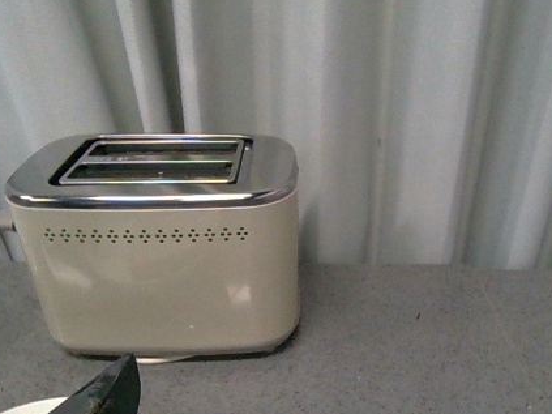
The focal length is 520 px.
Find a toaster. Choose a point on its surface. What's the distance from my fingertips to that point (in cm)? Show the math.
Where the fingertips would meet: at (340, 368), depth ~ 10.0 cm
Toaster: at (161, 238), depth ~ 43.0 cm
Ahead = object depth - fingertip depth = 43.0 - 10.0 = 33.0 cm
Right of the fingertips ~ -12.2 cm
Down from the fingertips ~ -3.4 cm
Total distance = sqrt(ahead**2 + right**2 + down**2) = sqrt(33.0**2 + (-12.2)**2 + (-3.4)**2) = 35.3 cm
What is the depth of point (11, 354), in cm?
52.3
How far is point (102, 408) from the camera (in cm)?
8.2
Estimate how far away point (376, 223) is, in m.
0.69
